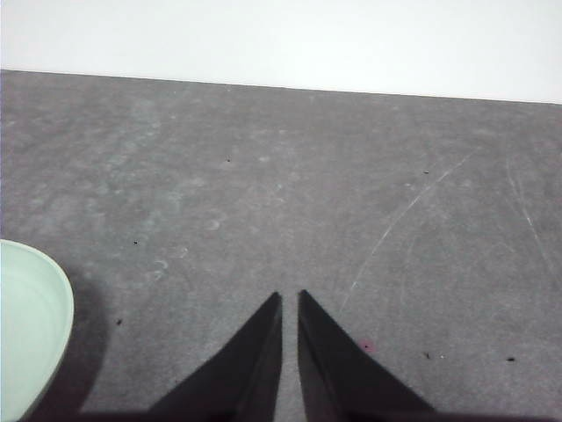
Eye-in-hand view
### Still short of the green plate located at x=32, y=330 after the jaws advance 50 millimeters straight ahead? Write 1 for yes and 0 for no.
1

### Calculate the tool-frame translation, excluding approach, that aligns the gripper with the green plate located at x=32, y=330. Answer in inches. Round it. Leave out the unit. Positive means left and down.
(+6, +3)

